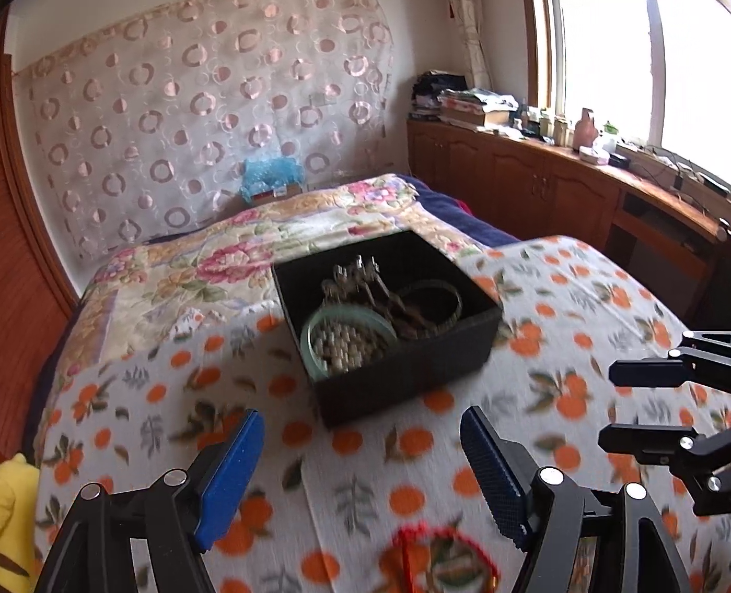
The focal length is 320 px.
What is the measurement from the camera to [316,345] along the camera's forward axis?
9.22 inches

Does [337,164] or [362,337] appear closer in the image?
[362,337]

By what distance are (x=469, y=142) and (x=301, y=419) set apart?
5.914 ft

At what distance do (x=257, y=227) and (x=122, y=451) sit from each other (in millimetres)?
1087

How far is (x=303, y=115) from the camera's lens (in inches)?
68.78

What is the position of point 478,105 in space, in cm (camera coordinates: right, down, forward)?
(58.5, -102.1, 140.1)

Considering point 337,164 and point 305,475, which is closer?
point 305,475

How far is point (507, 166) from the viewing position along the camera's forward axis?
1.420 m

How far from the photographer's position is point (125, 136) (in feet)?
4.228

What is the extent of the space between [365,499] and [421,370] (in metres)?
0.084

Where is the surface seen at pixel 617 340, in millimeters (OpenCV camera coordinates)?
(239, 35, 234)

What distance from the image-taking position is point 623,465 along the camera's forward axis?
0.143 m

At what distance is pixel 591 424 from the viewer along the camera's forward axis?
0.174 meters

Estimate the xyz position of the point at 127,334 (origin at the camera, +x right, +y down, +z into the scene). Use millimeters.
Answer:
(-642, 86, 691)

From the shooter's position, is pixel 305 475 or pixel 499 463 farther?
pixel 305 475

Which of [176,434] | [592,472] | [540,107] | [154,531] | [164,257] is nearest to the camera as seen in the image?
[154,531]

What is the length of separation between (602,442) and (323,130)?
209.3cm

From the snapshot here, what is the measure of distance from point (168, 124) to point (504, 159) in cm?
183.3

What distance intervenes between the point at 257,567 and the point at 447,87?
225.1 cm

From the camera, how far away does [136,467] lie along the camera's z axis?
16.5cm

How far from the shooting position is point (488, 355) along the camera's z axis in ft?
0.710

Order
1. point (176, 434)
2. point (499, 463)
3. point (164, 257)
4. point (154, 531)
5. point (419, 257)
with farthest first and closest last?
point (164, 257) → point (419, 257) → point (176, 434) → point (499, 463) → point (154, 531)

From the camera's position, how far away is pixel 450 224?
1.085 metres
